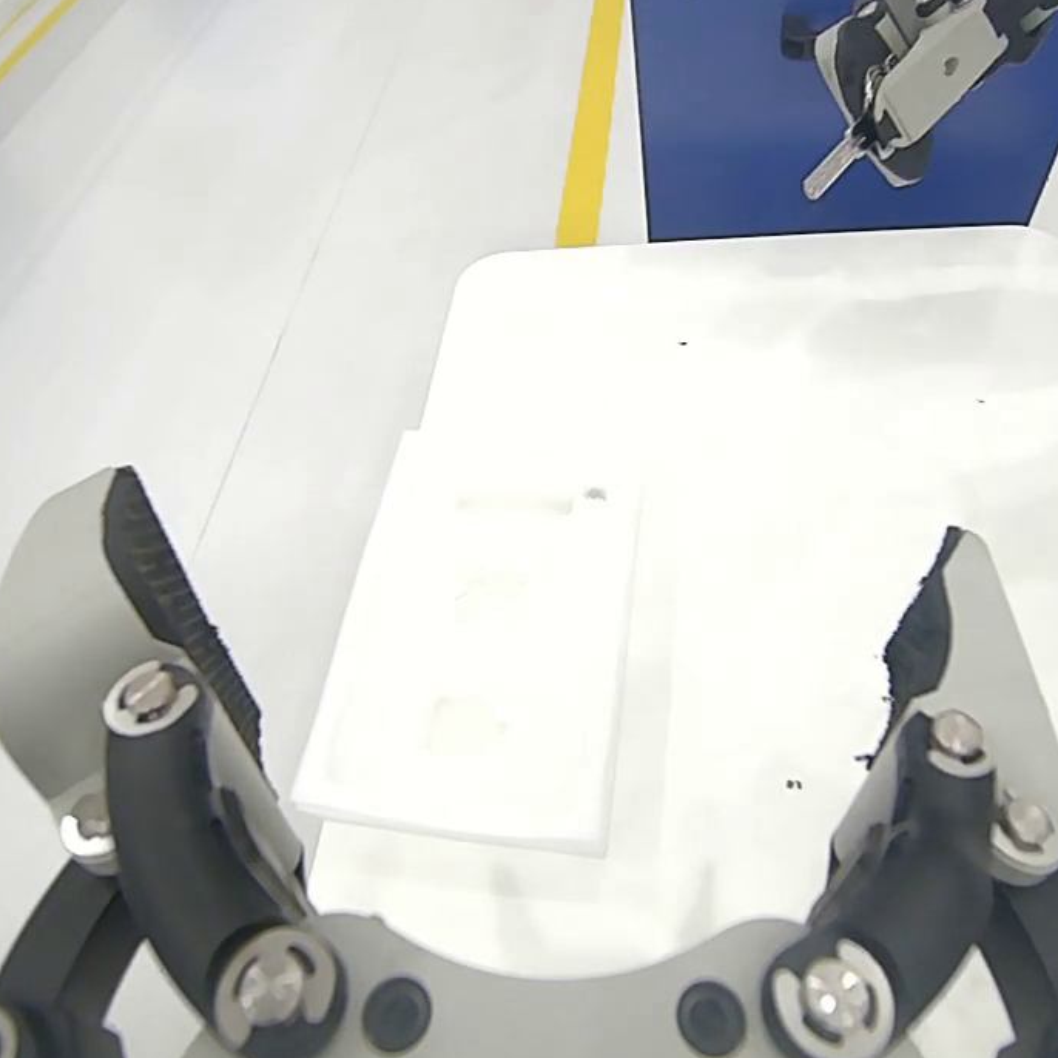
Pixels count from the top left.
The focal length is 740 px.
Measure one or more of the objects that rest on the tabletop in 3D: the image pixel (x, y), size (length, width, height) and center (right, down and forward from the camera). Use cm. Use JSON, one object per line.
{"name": "white foam tray", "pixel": [474, 679], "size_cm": [28.9, 19.8, 4.3], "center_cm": [-2.7, 6.9, 53.8]}

